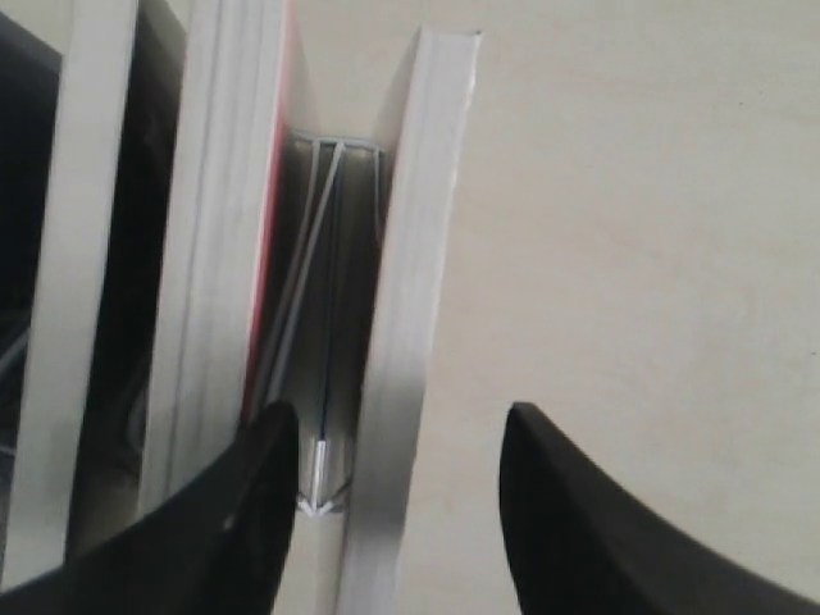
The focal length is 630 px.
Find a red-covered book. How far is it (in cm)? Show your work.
Pixel: (232, 192)
Opposite edges: (164, 253), (259, 263)
Span in pixels = √((259 − 164)² + (263 − 253)²) = 96 px
True span ≈ 1.7 cm
Depth = focal length × true span / span in pixels = 630 × 1.7 / 96 = 11.2 cm
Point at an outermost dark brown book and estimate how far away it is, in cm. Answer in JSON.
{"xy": [413, 256], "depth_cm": 11.7}
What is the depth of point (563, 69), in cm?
32.6
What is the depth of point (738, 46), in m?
0.329
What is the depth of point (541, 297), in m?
0.330
